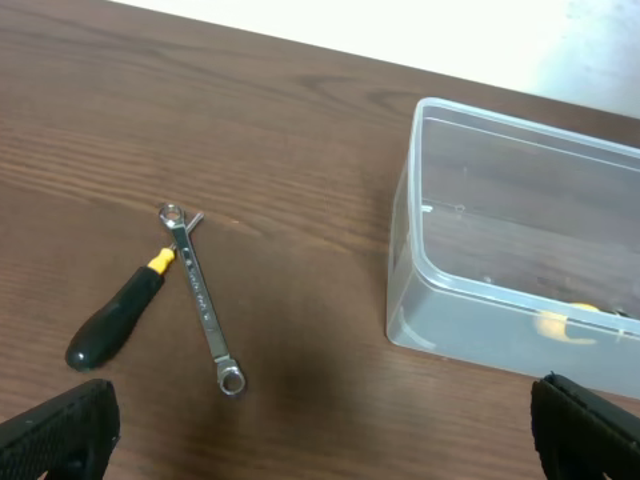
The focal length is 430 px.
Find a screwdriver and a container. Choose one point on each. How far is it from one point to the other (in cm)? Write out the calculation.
Screwdriver: at (103, 334), depth ≈ 26.7 cm
Container: at (571, 239), depth ≈ 41.8 cm
Offset across the image ≈ 38.0 cm
Depth offset = 41.8 - 26.7 = 15.1 cm
Straight-line distance = √(offset across the image² + depth offset²) = √(38.0² + 15.1²) = 40.9 cm
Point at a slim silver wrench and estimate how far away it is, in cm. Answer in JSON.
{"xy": [171, 214], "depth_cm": 35.7}
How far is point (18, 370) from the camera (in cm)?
26.1
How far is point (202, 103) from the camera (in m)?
0.478
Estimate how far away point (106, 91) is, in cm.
46.3
